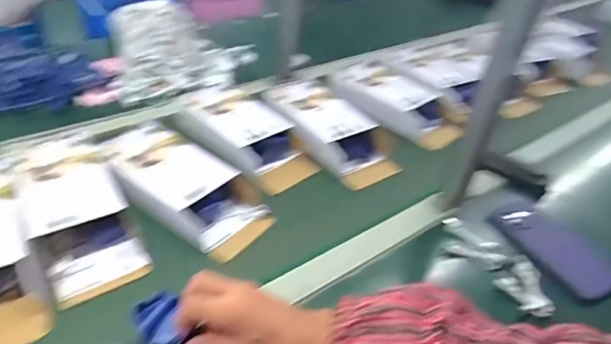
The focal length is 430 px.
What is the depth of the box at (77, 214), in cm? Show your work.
Opposite edges: (44, 142), (107, 292)
Physical size ≈ 20.9 cm
Size in pixels = √((107 - 44)² + (292 - 142)²) = 163 px
Distance from the camera = focal length · physical size / size in pixels = 430 · 20.9 / 163 = 55.1 cm
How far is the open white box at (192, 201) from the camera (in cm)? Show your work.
Opposite edges: (115, 137), (257, 238)
Physical size ≈ 23.9 cm
Size in pixels = √((257 - 115)² + (238 - 137)²) = 174 px
Distance from the camera = focal length · physical size / size in pixels = 430 · 23.9 / 174 = 59.1 cm
